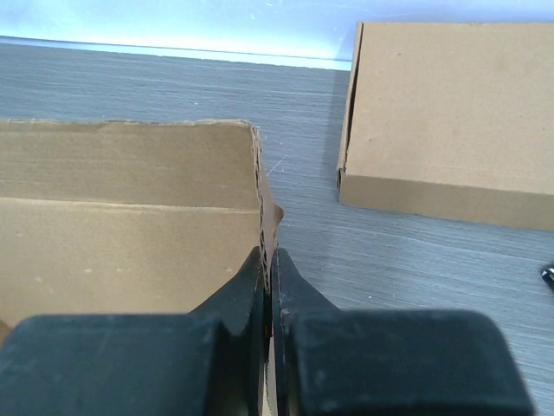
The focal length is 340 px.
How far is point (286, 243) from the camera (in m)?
0.367
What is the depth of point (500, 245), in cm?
33.2
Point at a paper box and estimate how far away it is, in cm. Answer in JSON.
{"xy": [448, 129], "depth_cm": 31.2}
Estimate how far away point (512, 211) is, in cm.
31.1
